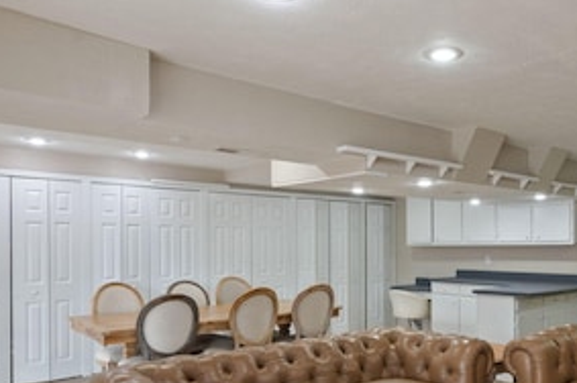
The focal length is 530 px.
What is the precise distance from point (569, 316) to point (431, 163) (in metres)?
2.83

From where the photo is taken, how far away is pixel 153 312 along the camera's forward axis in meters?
3.84

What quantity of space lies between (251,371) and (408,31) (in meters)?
1.94

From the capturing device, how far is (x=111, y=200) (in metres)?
5.97

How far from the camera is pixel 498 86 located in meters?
3.02

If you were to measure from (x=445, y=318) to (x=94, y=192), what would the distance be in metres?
3.98

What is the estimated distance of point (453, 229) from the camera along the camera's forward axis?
22.1ft

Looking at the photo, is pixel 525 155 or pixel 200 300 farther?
pixel 200 300

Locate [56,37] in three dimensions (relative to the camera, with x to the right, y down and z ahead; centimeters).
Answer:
(-93, -61, 249)

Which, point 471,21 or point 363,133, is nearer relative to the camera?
point 471,21

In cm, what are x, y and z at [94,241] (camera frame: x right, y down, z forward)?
(-191, 56, 583)

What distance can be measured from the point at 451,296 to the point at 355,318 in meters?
2.22

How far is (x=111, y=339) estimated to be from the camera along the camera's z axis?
13.1ft

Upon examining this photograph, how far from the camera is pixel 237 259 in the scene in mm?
6661

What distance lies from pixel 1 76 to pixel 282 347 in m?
1.90

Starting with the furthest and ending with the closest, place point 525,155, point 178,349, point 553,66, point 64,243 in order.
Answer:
point 64,243 → point 525,155 → point 178,349 → point 553,66

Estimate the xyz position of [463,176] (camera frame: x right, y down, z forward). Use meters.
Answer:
(1.47, -0.12, 4.23)

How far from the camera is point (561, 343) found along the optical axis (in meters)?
3.10

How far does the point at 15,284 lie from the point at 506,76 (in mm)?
4763

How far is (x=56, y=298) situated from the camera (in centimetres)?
559

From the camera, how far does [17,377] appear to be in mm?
5314

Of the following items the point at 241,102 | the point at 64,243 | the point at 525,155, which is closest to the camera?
the point at 241,102

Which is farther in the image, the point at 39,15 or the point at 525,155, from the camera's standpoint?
the point at 525,155
